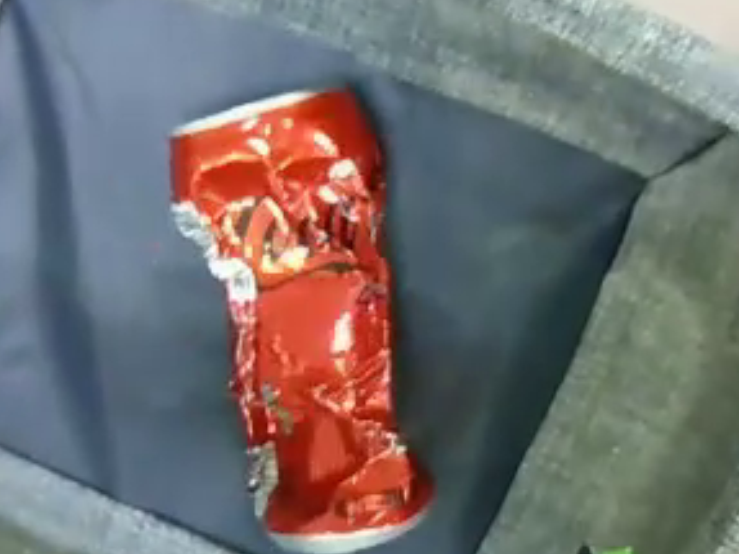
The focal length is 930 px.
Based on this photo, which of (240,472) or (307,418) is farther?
(240,472)

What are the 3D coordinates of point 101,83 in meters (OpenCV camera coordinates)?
(-0.081, -0.060, 0.274)

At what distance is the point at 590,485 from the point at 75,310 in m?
0.170

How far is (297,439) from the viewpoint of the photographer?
0.246 m

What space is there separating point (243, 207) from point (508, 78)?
0.083 metres

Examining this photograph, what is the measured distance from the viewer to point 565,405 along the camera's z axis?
274mm

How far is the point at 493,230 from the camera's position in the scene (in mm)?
269

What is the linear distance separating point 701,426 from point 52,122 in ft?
0.703

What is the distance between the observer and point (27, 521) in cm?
29.9

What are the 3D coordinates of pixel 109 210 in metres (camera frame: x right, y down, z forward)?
(-0.080, -0.021, 0.281)

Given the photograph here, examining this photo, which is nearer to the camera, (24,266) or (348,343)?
(348,343)

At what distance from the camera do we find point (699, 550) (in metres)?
0.210

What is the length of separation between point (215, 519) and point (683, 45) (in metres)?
0.206

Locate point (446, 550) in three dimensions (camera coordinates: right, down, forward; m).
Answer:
(0.026, 0.086, 0.287)

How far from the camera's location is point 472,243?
270 mm

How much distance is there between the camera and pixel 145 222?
0.920 feet

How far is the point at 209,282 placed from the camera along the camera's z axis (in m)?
0.281

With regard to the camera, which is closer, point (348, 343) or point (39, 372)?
point (348, 343)

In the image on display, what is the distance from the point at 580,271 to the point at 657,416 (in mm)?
48

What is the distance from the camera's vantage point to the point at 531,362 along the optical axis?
0.900 feet

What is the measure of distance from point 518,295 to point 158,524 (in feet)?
0.455
